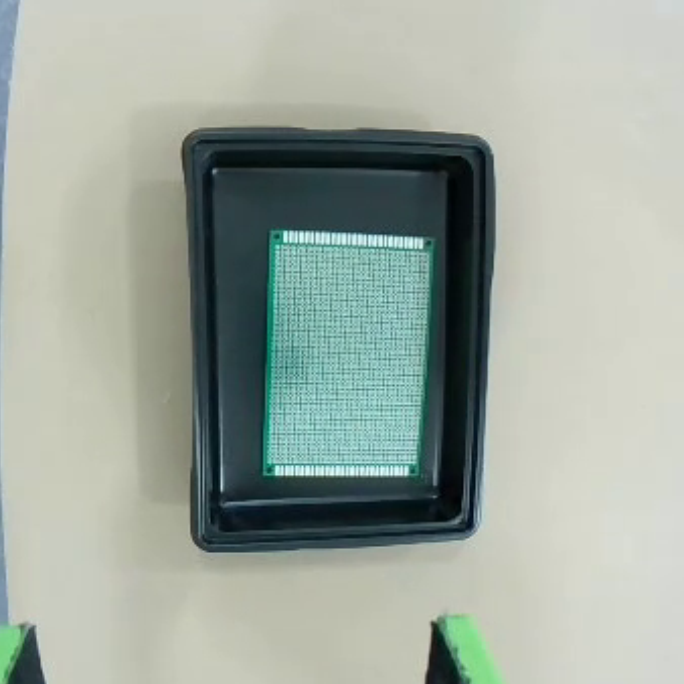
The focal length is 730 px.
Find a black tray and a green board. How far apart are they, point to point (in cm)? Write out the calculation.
Black tray: at (255, 181), depth ≈ 32.7 cm
Green board: at (349, 296), depth ≈ 34.2 cm
Offset across the image ≈ 6.9 cm
Depth offset = 34.2 - 32.7 = 1.5 cm
Total distance = √(offset across the image² + depth offset²) = √(6.9² + 1.5²) = 7.1 cm
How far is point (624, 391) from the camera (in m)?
0.360
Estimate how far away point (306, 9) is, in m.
0.312
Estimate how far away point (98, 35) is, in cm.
31.2
